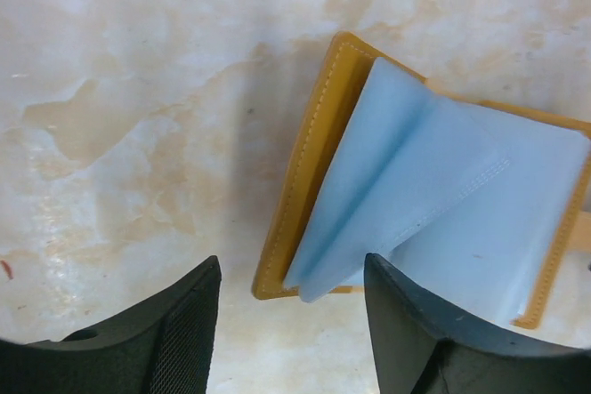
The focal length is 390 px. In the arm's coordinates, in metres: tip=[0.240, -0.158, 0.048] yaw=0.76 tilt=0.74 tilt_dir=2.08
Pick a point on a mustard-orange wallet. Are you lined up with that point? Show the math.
Mustard-orange wallet: at (439, 178)
Spot straight below the gripper: (291, 259)
Offset right in the picture ≈ 0.054 m
Offset up in the picture ≈ 0.033 m
Picture right, in the arm's axes = (cos(yaw), sin(yaw)) = (cos(0.76), sin(0.76)) = (0.725, 0.689)
Picture up, in the arm's axes = (-sin(yaw), cos(yaw)) = (-0.689, 0.725)
Move = offset right · picture right + offset up · picture up = 0.054 · (0.725, 0.689) + 0.033 · (-0.689, 0.725) = (0.016, 0.061) m
New position = tip + move = (0.240, -0.158) + (0.016, 0.061) = (0.256, -0.097) m
Distance to move = √(0.016² + 0.061²) = 0.063 m
Lined up (within 0.02 m)? 0.063 ≥ 0.02, so no
